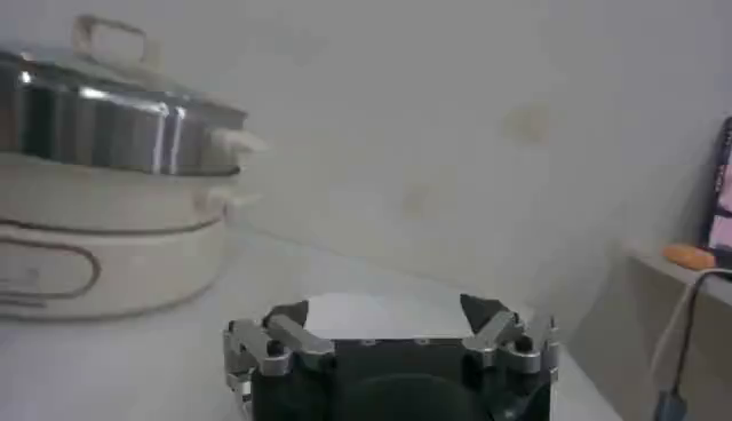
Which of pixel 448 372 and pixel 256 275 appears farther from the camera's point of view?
pixel 256 275

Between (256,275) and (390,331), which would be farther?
(256,275)

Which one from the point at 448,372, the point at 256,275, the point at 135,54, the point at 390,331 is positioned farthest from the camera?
the point at 135,54

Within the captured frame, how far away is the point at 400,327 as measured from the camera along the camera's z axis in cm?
47.5

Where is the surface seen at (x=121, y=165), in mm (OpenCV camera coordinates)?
(-210, -43, 314)

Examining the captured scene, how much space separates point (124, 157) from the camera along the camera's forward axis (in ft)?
1.028

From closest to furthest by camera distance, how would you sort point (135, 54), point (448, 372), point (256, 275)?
1. point (448, 372)
2. point (256, 275)
3. point (135, 54)

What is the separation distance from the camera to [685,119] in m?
0.616

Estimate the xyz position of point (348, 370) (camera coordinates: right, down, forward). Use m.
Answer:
(-0.007, 0.049, 0.119)

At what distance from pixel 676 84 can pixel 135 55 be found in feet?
3.127

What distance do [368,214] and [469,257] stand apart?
0.202 metres

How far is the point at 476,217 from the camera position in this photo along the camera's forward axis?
26.49 inches

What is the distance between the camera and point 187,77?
69.3 centimetres

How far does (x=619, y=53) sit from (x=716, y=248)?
35.7cm

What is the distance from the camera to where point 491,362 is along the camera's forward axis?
0.412 feet

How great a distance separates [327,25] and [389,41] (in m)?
0.111

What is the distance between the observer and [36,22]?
69.5cm

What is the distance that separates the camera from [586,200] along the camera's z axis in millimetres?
651

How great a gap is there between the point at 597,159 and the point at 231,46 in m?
0.679

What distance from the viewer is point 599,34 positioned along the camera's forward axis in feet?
1.971

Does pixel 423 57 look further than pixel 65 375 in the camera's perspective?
Yes

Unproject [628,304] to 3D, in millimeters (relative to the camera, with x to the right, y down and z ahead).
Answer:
(478, 163, 679)

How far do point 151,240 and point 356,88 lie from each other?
43.0 centimetres
